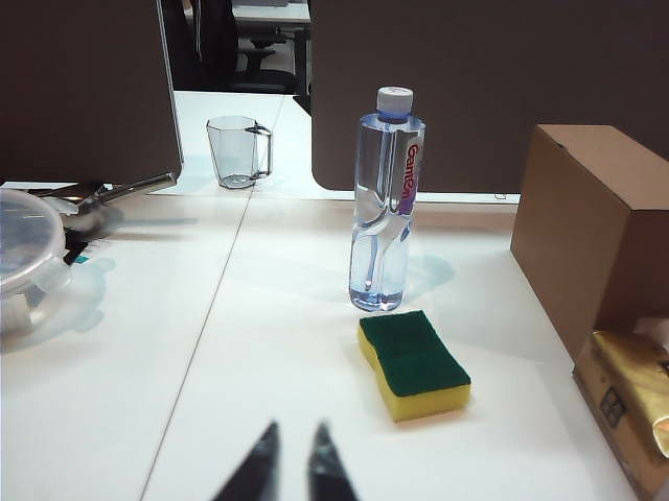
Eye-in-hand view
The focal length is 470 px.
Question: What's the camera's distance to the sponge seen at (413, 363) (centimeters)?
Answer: 42.0 centimeters

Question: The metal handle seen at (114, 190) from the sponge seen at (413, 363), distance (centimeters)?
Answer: 46.7 centimeters

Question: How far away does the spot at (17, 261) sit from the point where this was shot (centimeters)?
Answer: 45.2 centimeters

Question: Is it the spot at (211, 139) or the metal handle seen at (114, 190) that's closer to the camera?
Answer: the metal handle seen at (114, 190)

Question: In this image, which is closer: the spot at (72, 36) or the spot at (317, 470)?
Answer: the spot at (317, 470)

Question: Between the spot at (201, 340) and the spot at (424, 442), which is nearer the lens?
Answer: the spot at (424, 442)

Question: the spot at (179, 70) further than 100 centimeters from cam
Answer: yes

